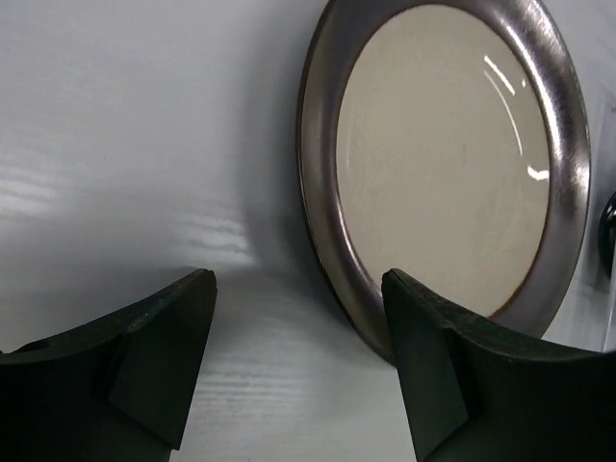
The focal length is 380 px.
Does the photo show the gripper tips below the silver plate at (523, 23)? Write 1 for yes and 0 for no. 1
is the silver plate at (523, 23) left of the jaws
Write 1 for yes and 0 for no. 0
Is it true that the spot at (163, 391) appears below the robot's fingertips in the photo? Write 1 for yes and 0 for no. 1
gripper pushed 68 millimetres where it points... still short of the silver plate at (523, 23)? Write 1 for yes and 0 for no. 1
